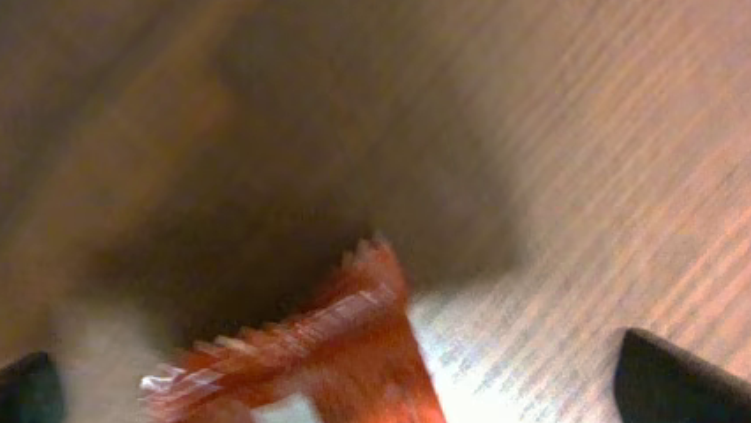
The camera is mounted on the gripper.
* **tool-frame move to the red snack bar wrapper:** 0.4 centimetres left, 0.3 centimetres down, 0.0 centimetres forward
